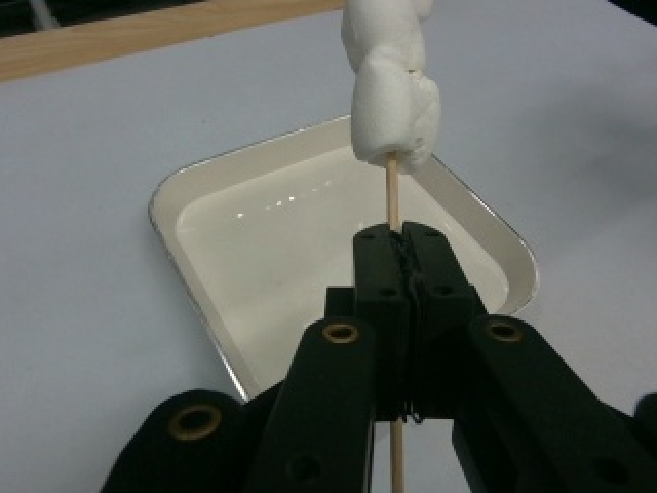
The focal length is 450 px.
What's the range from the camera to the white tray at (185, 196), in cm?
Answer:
23.2 centimeters or so.
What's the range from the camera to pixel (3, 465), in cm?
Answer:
16.1 centimeters or so.
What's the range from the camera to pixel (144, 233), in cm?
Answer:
22.7 centimeters or so.
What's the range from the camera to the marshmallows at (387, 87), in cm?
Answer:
8.3 centimeters or so.
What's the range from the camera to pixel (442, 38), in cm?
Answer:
37.3 centimeters or so.
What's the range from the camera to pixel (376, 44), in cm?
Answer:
8.8 centimeters or so.
